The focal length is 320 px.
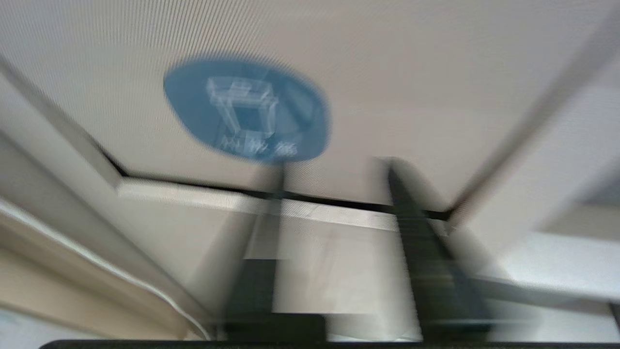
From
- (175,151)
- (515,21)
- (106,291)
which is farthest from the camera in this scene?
(106,291)

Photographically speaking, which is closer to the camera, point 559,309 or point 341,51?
point 341,51

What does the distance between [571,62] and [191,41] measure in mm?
162

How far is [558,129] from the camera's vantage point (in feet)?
0.517

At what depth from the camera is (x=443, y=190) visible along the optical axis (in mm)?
226

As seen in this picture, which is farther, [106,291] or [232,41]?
[106,291]

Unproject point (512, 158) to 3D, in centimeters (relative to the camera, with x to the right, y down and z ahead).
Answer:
(11.7, -1.1, 18.1)

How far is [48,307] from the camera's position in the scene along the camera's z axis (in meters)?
0.370

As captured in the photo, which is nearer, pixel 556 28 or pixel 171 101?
pixel 556 28

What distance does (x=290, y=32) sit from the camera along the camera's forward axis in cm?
13.4

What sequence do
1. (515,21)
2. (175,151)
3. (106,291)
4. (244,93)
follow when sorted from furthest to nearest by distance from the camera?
1. (106,291)
2. (175,151)
3. (244,93)
4. (515,21)

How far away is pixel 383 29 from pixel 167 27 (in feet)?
0.303

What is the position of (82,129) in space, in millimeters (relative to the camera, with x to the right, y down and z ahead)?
(-155, -33, 215)

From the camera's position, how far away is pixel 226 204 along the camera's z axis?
282 mm

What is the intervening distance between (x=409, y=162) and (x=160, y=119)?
0.522 feet

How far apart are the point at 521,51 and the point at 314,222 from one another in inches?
8.10

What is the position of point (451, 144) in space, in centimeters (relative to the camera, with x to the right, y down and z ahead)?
(8.3, -1.9, 18.4)

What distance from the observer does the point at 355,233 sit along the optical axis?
303 millimetres

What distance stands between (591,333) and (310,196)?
797mm

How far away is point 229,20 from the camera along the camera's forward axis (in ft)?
0.431

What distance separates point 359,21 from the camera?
12.6 centimetres

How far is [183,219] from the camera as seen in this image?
31.5 centimetres
